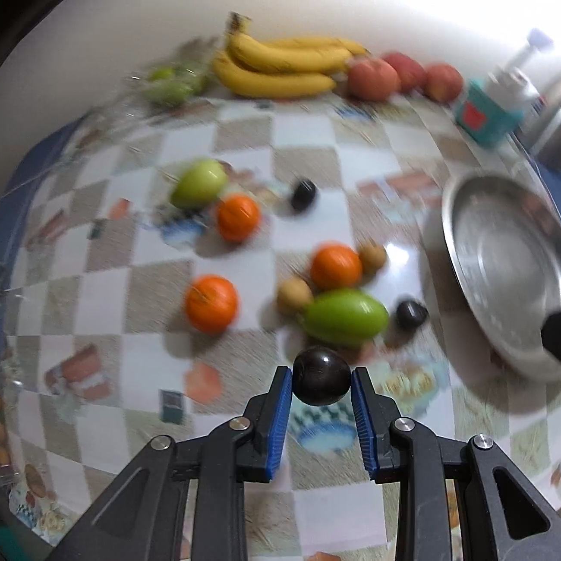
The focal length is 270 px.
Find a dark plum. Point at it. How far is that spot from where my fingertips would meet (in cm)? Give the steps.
Where the fingertips would meet: at (317, 372), depth ~ 13.1 cm
Dark plum: at (321, 376), depth ~ 11.5 cm
Forward = object depth - fingertip depth = 11.5 - 13.1 = -1.6 cm
Right of the fingertips ~ 0.2 cm
Down from the fingertips ~ -0.2 cm
Total distance = sqrt(forward**2 + right**2 + down**2) = sqrt((-1.6)**2 + 0.2**2 + (-0.2)**2) = 1.6 cm
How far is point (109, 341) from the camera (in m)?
0.166
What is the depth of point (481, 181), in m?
0.211
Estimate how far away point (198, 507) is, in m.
0.043
